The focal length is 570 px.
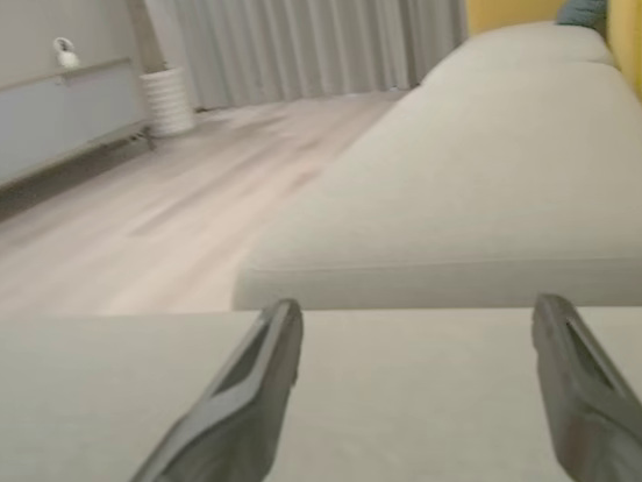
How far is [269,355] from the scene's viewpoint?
0.312 feet

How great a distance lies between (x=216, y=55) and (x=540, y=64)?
10.264 feet

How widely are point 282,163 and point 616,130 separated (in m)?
1.80

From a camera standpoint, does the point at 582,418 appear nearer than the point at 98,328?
Yes

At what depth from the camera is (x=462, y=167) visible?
0.75 m

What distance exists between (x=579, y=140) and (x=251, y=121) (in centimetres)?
302.1

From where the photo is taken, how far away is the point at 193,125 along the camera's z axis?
3722 millimetres

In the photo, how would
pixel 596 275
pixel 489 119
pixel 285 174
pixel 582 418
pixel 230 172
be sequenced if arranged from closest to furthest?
pixel 582 418 → pixel 596 275 → pixel 489 119 → pixel 285 174 → pixel 230 172

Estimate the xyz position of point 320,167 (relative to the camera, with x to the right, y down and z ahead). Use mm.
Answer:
(3, -296, 2352)

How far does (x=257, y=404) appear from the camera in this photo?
8.6 centimetres

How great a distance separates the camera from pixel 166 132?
141.84 inches

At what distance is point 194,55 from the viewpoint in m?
4.25

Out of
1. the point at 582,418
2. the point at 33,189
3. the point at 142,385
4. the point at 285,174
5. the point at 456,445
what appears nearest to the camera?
the point at 582,418

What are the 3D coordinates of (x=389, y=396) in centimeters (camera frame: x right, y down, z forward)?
(4.0, 9.2, 33.4)

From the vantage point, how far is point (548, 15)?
96.94 inches

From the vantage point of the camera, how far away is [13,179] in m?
2.55

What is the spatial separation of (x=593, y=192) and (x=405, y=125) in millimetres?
520

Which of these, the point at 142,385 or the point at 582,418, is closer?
the point at 582,418

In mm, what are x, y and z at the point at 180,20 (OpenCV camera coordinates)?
(-942, -1507, 4176)

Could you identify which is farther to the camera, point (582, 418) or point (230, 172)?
point (230, 172)

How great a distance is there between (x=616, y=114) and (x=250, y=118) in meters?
3.04

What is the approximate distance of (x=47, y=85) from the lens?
270.1cm

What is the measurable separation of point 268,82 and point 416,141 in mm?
3381
